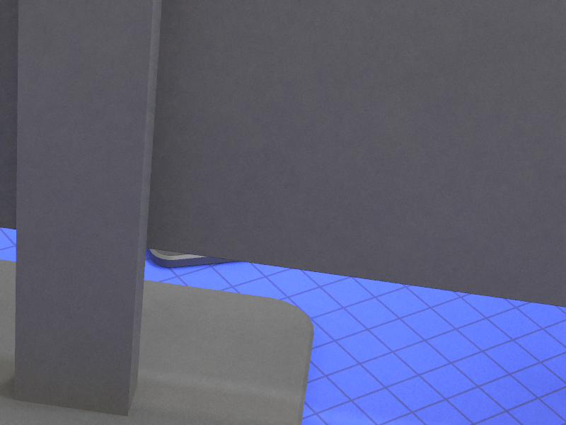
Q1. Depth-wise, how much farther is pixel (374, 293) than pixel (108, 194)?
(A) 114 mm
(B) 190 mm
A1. B

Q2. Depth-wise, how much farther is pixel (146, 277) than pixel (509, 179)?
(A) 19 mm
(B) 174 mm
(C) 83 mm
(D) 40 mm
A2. B

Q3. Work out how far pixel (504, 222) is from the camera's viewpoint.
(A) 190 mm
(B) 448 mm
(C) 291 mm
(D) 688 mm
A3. D

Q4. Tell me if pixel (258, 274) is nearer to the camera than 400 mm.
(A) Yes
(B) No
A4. B

